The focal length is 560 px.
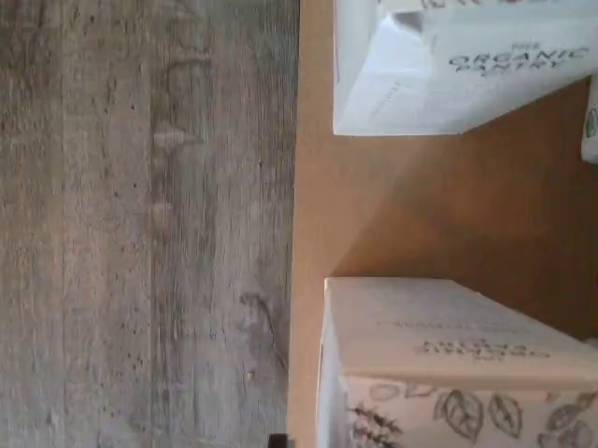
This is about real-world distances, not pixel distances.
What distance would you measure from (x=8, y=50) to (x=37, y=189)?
0.290 feet

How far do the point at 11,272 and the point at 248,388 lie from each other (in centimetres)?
16.8

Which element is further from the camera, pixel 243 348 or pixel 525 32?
pixel 243 348

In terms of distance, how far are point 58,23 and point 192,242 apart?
0.159 m

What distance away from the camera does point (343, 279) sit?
28.6 centimetres

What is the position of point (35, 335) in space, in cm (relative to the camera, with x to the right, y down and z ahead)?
(-17.4, 6.5, 36.4)

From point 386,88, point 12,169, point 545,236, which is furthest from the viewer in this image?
point 12,169

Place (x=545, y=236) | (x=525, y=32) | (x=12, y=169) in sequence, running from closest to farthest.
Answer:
1. (x=525, y=32)
2. (x=545, y=236)
3. (x=12, y=169)

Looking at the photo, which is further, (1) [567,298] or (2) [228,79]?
(2) [228,79]

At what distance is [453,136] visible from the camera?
0.953ft

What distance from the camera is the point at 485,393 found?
0.107 meters

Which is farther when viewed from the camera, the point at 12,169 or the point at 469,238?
the point at 12,169

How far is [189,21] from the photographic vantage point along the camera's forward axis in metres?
0.356

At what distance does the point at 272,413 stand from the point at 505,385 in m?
0.284

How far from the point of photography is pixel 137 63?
35.6 centimetres

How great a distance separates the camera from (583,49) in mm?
123

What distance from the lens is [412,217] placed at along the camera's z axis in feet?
0.961

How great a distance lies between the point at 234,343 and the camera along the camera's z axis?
1.208 feet

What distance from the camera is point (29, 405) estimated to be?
367mm

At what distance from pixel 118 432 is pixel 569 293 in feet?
0.940

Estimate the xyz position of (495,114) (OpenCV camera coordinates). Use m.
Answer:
(0.072, -0.046, 0.217)

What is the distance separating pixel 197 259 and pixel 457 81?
0.249 meters

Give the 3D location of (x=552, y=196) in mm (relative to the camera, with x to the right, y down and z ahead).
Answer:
(126, -19, 290)
